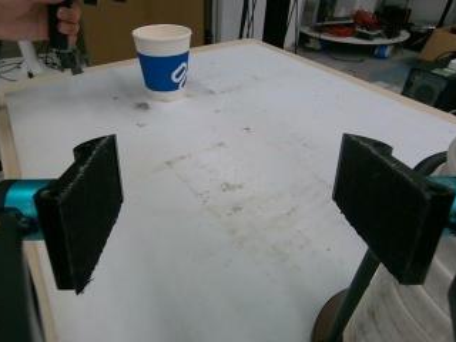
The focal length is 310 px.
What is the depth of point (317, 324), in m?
0.194
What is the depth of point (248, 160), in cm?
34.3
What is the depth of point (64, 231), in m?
0.071
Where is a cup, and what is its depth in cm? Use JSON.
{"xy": [163, 40], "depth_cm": 39.7}
